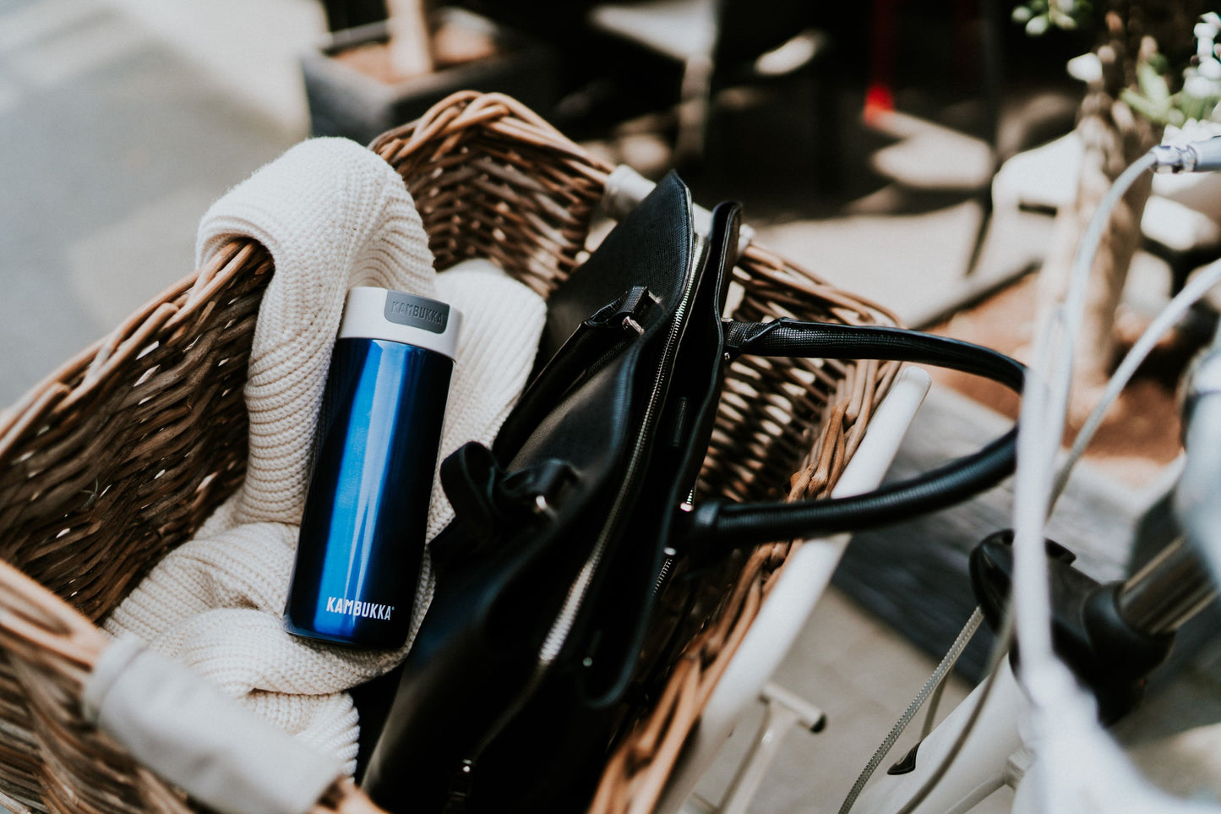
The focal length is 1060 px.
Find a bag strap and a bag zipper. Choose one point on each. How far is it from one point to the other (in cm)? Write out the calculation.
Bag strap: pixel (884, 499), depth ≈ 45.3 cm
Bag zipper: pixel (591, 565), depth ≈ 47.1 cm
Gap across the image ≈ 13.0 cm
Depth gap = 47.1 − 45.3 = 1.8 cm
Straight-line distance = √(gap across the image² + depth gap²) = √(13.0² + 1.8²) = 13.1 cm
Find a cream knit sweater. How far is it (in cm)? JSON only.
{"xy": [281, 392], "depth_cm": 59.0}
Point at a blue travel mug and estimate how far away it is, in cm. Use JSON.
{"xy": [373, 471], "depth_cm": 58.7}
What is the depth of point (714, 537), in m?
0.466
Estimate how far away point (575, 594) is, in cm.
46.3
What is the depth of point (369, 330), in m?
0.591
